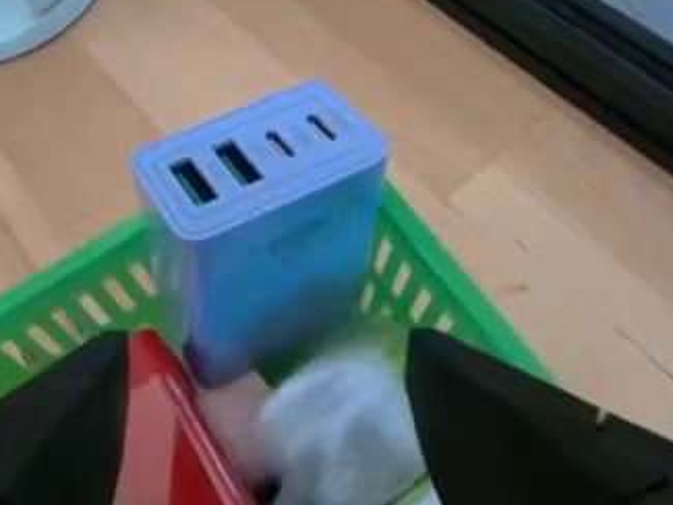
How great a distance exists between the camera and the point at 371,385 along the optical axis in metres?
0.140

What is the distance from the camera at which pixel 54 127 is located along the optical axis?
0.734ft

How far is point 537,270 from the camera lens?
0.660 ft

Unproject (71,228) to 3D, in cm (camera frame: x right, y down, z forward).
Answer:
(-8.6, -0.8, 20.8)

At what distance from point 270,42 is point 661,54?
0.118m

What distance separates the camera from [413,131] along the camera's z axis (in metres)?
0.219

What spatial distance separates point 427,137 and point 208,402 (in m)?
0.114

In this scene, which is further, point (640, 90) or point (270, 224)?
point (640, 90)

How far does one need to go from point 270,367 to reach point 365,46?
0.123m

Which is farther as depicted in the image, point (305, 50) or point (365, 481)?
point (305, 50)

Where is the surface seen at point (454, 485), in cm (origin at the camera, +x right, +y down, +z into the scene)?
(1.5, 3.1, 9.5)

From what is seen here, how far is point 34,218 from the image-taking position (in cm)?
21.0

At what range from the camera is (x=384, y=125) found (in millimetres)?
220

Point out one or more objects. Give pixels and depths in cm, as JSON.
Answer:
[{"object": "lavender charger", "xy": [264, 216], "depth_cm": 12.1}]

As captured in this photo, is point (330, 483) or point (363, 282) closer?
point (330, 483)

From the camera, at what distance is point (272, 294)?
14.1cm

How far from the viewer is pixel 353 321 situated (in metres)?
0.163

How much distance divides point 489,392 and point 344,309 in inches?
3.08
